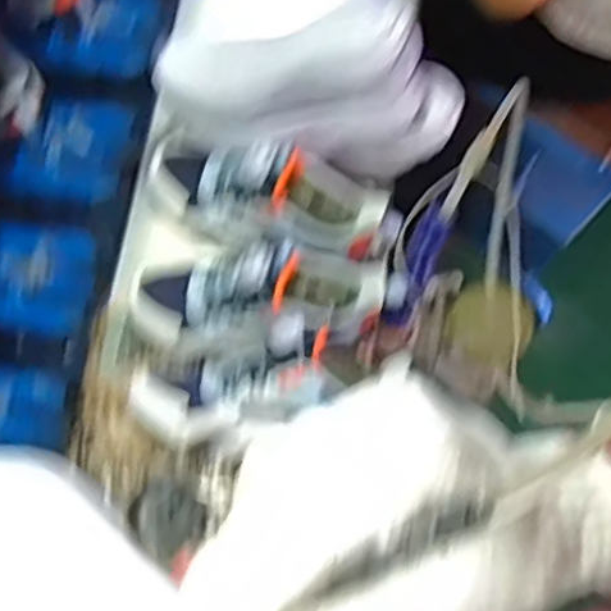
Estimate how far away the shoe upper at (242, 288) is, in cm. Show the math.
Edge pixels: (129, 302), (386, 283)
Physical span ~ 20.8 cm
Apparent span = sqrt((386 - 129)**2 + (302 - 283)**2) = 258 px
Focal length ~ 770 px
Distance from the camera = focal length * physical span / apparent span = 770 * 20.8 / 258 = 62.1 cm
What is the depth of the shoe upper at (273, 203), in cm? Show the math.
Edge pixels: (147, 182), (398, 215)
Physical span ~ 21.2 cm
Apparent span = sqrt((398 - 147)**2 + (215 - 182)**2) = 253 px
Distance from the camera = focal length * physical span / apparent span = 770 * 21.2 / 253 = 64.5 cm
